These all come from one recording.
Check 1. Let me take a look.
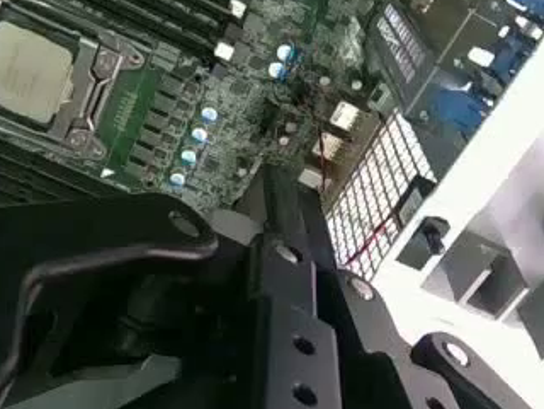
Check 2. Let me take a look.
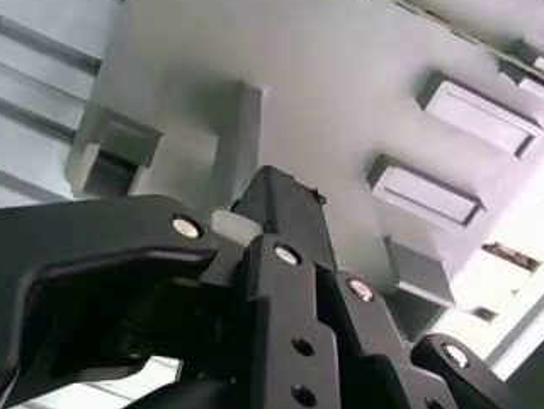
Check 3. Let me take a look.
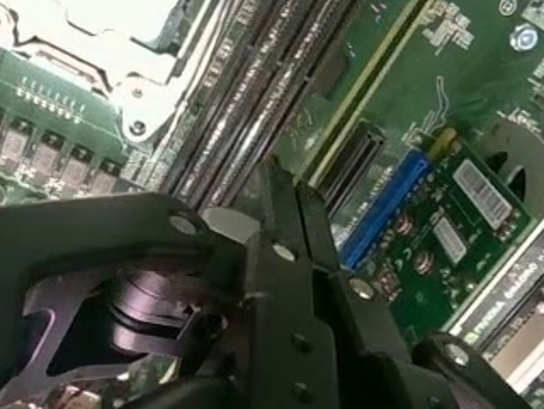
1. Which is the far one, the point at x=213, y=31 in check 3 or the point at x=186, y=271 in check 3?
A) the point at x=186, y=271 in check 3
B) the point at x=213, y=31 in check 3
B) the point at x=213, y=31 in check 3
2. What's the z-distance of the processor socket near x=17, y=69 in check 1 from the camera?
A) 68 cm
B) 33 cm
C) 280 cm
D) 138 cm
B) 33 cm
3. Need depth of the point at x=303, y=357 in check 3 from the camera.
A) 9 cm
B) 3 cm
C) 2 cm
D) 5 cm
A) 9 cm
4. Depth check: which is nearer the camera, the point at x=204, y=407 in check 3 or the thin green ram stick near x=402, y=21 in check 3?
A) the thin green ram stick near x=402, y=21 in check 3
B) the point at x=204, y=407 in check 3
B) the point at x=204, y=407 in check 3
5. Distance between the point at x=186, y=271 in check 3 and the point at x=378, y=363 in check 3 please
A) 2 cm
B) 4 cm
B) 4 cm
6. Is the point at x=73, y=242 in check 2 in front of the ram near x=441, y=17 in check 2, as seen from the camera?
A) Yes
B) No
A) Yes
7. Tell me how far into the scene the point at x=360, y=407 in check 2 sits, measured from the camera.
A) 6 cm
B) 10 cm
B) 10 cm
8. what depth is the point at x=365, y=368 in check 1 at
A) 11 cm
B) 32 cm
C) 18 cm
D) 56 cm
A) 11 cm
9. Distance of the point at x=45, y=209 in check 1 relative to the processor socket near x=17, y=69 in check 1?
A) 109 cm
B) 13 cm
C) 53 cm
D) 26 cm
D) 26 cm
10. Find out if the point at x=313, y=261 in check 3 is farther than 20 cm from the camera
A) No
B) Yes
A) No
